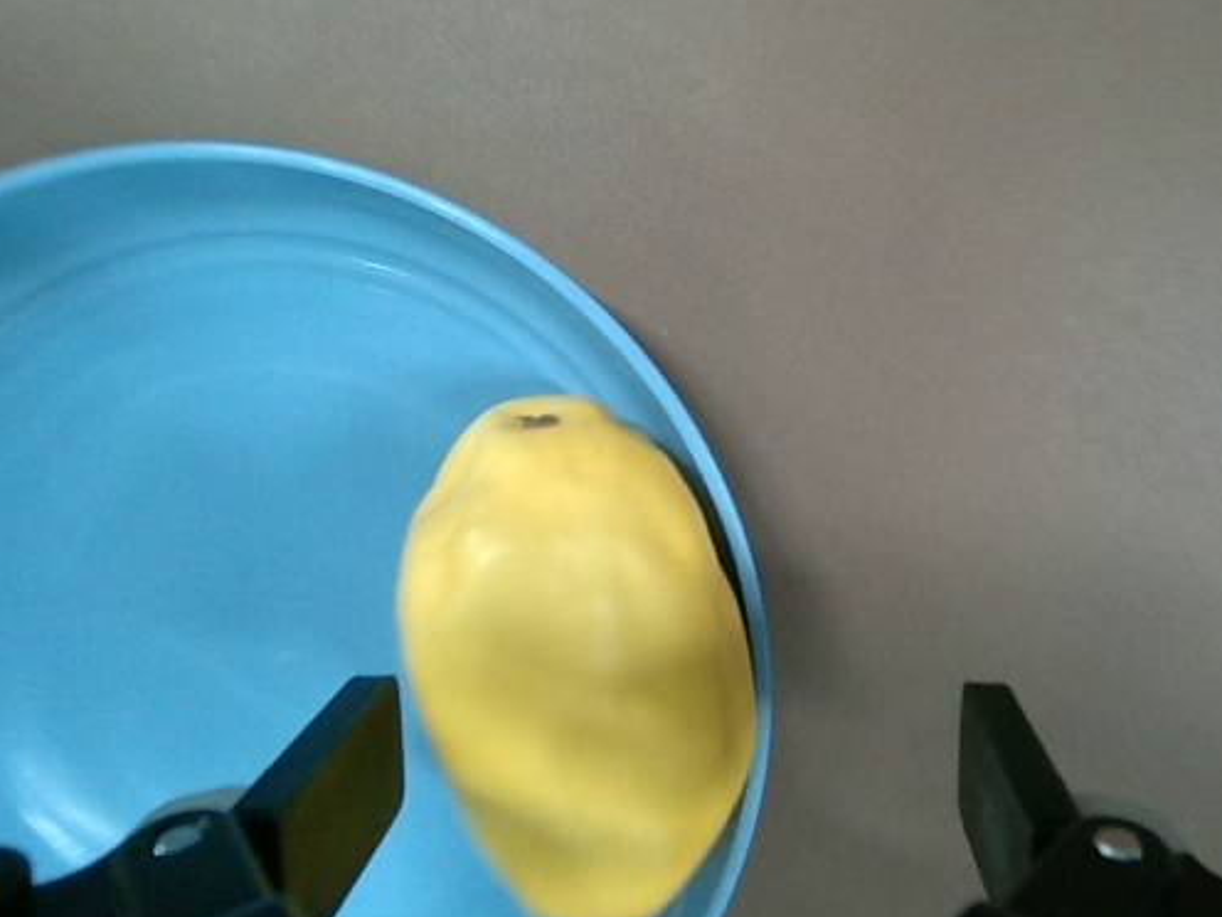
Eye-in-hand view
Prompt: What's the overall length of the potato at pixel 580,652? A rough figure will do.
Response: That's around 8 cm.

Prompt: How wide does the hand have to open to take the potato at pixel 580,652? A rough figure will do.
Response: Close to 5 cm.

Prompt: If you measured from the camera, would the light-blue plate at pixel 181,479 or the potato at pixel 580,652 be closer?
Response: The potato.

